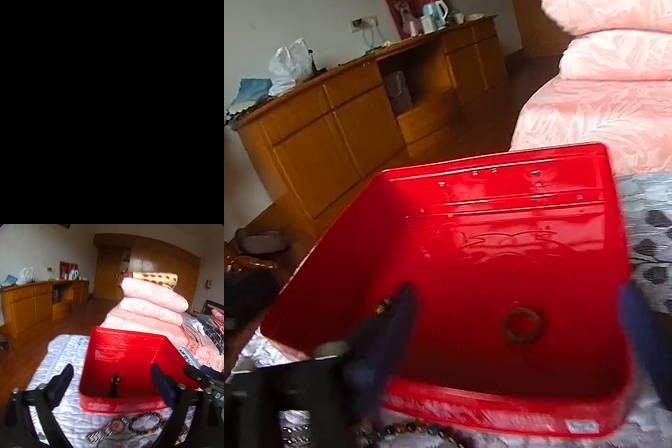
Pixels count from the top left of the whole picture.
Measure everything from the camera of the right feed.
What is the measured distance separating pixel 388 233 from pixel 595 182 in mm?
227

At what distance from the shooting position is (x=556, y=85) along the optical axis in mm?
797

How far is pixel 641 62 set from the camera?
0.63 metres

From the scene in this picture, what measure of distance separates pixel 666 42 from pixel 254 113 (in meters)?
1.56

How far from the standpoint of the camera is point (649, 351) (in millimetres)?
79

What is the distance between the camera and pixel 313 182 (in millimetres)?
1531

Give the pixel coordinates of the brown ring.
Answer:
(522,325)

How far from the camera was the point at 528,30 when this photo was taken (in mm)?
3432

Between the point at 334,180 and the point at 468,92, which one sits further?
the point at 468,92

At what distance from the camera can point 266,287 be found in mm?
139

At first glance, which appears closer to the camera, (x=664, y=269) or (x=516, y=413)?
(x=516, y=413)

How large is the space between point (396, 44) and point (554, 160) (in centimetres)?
183.9

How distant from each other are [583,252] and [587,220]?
0.141ft

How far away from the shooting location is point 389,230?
365 mm

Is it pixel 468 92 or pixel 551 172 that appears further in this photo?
pixel 468 92

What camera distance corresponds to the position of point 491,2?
3.06m

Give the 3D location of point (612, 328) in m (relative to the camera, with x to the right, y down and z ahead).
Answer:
(0.108, 0.074, 0.193)

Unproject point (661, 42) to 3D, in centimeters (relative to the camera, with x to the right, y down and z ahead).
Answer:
(50.2, -44.7, 57.4)
